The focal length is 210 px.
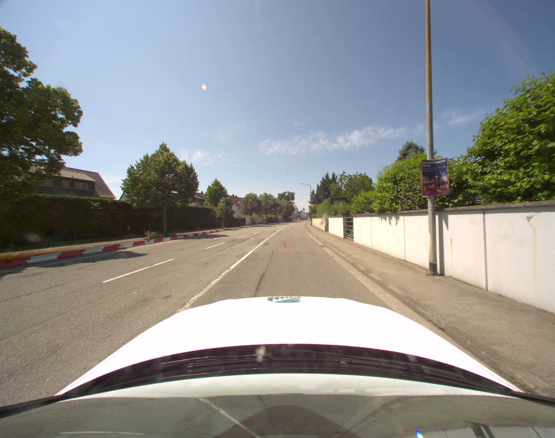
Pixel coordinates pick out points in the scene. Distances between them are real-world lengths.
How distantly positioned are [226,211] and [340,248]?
86.0ft

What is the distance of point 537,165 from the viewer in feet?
9.79

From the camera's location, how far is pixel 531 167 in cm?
299

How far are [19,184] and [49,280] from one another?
9.73m

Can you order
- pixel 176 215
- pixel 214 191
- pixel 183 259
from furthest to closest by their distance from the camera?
pixel 214 191 → pixel 176 215 → pixel 183 259

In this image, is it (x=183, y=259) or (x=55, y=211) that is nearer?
(x=183, y=259)

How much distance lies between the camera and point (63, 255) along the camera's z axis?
8974 mm

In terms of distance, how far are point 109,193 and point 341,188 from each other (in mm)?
49596

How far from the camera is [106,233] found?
19044 mm

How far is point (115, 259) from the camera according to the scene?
843 cm

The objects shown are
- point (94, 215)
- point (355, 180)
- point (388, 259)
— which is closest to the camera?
point (388, 259)

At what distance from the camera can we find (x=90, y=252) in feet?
33.2

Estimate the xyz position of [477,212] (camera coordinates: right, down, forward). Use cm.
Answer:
(378, -9, 401)

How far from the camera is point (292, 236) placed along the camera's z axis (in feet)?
59.2

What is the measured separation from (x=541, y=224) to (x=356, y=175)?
177 feet

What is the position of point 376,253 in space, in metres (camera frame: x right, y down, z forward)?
(3.72, 1.37, 8.15)

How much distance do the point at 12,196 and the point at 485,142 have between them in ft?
60.6

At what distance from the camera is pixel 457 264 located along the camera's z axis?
4.52 metres

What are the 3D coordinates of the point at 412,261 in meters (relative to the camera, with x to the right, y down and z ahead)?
(3.91, 1.28, 6.18)

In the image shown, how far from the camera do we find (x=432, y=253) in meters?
5.01

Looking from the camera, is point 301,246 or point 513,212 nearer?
point 513,212

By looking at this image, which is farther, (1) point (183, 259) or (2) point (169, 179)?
(2) point (169, 179)

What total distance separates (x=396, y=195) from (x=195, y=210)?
3021cm
